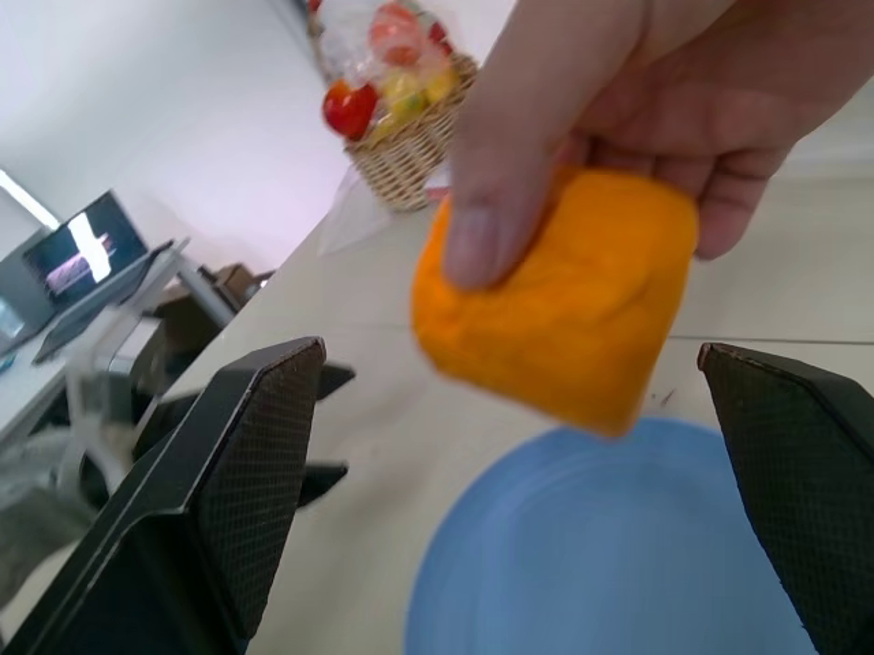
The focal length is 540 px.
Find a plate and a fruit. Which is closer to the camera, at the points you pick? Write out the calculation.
Plate: at (615, 560), depth ~ 24.3 cm
Fruit: at (553, 314), depth ~ 11.1 cm
Compare the depths: 11.1 < 24.3
Answer: fruit
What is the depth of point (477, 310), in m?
0.118
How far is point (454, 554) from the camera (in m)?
0.280
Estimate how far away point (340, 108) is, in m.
0.650
